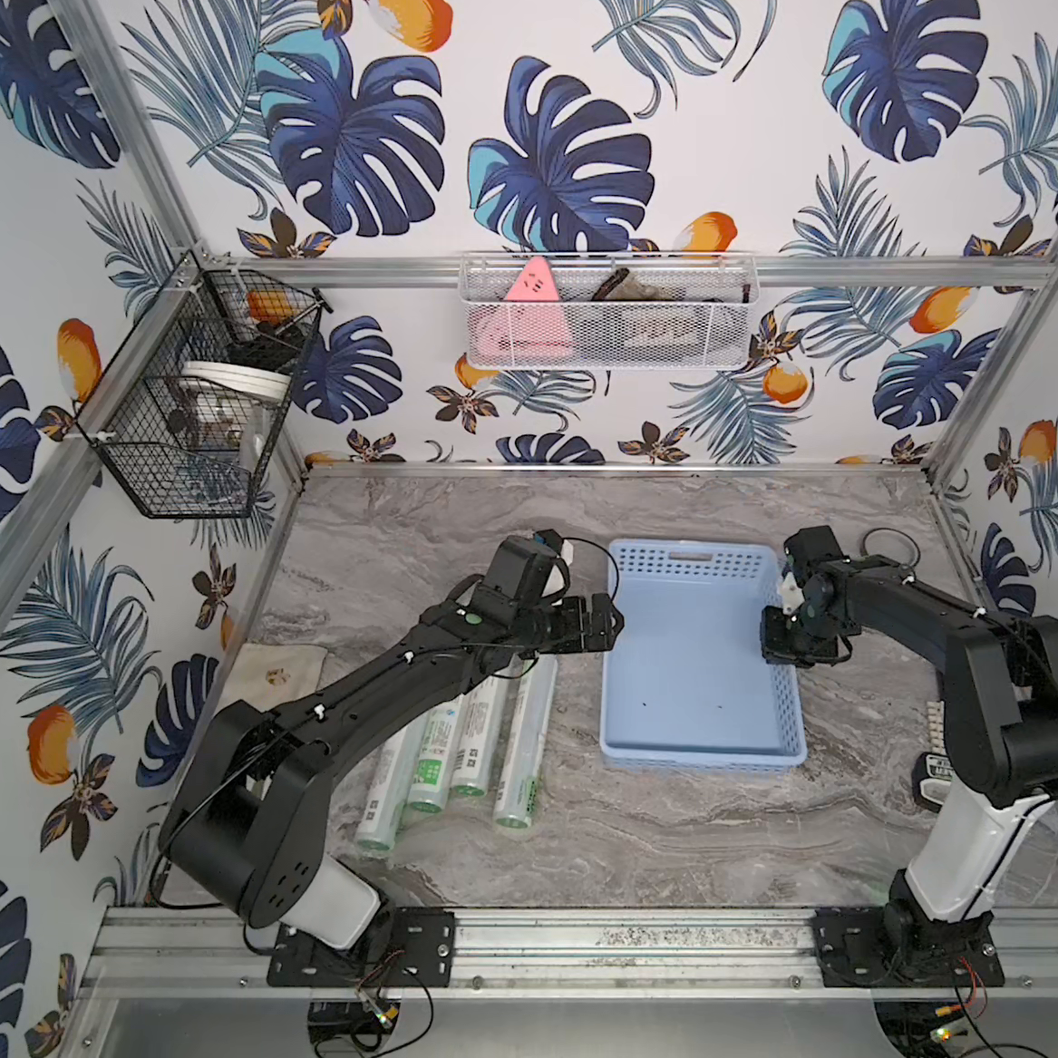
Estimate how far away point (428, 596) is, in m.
1.072
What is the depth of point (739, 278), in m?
0.942
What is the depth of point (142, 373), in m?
0.787
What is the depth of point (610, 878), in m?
0.808
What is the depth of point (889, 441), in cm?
123.5
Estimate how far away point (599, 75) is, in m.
0.780
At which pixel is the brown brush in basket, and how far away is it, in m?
(619, 286), 0.923 m
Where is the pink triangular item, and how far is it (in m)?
(536, 280), 0.900 m
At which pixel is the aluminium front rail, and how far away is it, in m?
(1053, 956), 0.769 m
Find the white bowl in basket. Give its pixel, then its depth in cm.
(257, 380), 81.4 cm
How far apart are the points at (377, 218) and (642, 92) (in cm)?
37.8
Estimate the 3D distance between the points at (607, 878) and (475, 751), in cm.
22.1
